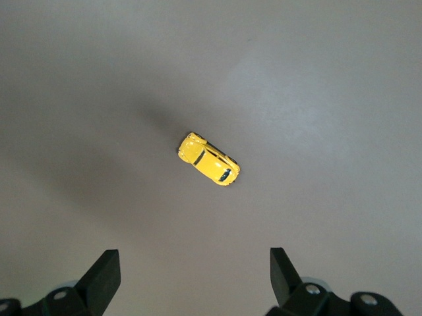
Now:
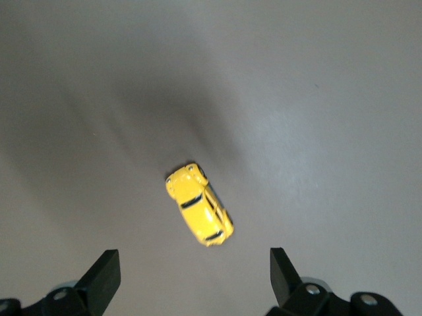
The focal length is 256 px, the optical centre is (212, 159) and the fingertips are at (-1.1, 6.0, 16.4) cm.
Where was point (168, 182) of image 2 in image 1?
[179, 153]
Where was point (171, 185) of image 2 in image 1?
[182, 153]
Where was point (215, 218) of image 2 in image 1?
[220, 161]
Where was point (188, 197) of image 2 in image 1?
[195, 156]
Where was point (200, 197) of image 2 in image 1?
[203, 152]
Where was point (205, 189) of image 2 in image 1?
[205, 146]
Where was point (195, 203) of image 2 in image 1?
[201, 157]
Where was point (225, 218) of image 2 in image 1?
[229, 161]
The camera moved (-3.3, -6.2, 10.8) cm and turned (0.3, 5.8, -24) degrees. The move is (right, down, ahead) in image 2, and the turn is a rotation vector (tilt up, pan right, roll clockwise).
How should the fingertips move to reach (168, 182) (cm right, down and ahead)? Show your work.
Match in image 1: (179, 153)
Lens distortion: small
Corrected for the turn = (179, 153) rotated by (-0.3, -5.8, 24) degrees = (158, 136)
Disparity in y = 136 - 182 = -46 px
Pixels from centre = 136 - 159 = -23 px
Depth = (focal length * move down - pixels from centre * move ahead) / disparity = (256 * (-6.2) - (-23) * 10.8) / (-46) = (-1587.2 - (-248.4)) / (-46) = -1338.8 / (-46) = 29.1 cm
Right of the camera = (x - centre x) * depth / focal length = (168 - 212) * 29.1 / 256 = -5.0 cm
Down from the camera = (y - centre y) * depth / focal length = (182 - 159) * 29.1 / 256 = 2.6 cm
From the fingertips = (right, down, depth) - fingertips = (-5.0, 2.6, 29.1) - (-1.1, 6.0, 16.4) = (-3.9, -3.4, 12.7) cm
Between the fingers? no
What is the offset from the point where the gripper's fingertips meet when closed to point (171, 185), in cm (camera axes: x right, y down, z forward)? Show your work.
Match in image 1: (182, 153)
Lens distortion: small
Corrected for the turn = (182, 153) rotated by (-0.3, -5.8, 24) degrees = (161, 137)
Disparity in y = 137 - 185 = -48 px
Pixels from centre = 137 - 159 = -22 px
Depth = (focal length * move down - pixels from centre * move ahead) / disparity = (256 * (-6.2) - (-22) * 10.8) / (-48) = (-1587.2 - (-237.6)) / (-48) = -1349.6 / (-48) = 28.1 cm
Right of the camera = (x - centre x) * depth / focal length = (171 - 212) * 28.1 / 256 = -4.5 cm
Down from the camera = (y - centre y) * depth / focal length = (185 - 159) * 28.1 / 256 = 2.9 cm
From the fingertips = (right, down, depth) - fingertips = (-4.5, 2.9, 28.1) - (-1.1, 6.0, 16.4) = (-3.4, -3.1, 11.7) cm
Between the fingers? no
